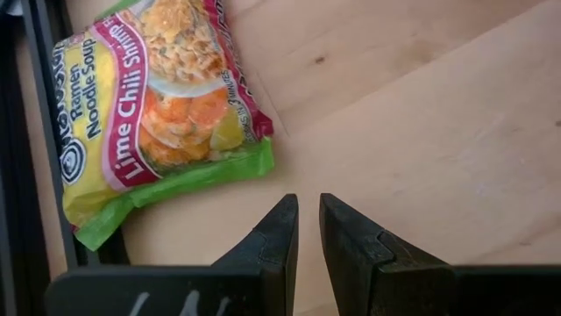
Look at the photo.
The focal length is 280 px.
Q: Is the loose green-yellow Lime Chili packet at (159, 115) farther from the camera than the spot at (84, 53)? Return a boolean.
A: false
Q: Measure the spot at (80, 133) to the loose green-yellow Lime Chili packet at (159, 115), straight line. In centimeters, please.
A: 4.4
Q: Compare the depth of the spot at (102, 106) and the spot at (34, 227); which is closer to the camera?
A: spot at (102, 106)
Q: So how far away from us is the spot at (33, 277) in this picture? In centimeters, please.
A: 15.4
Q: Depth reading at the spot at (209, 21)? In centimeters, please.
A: 15.1
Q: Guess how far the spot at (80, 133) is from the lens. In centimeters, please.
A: 13.8
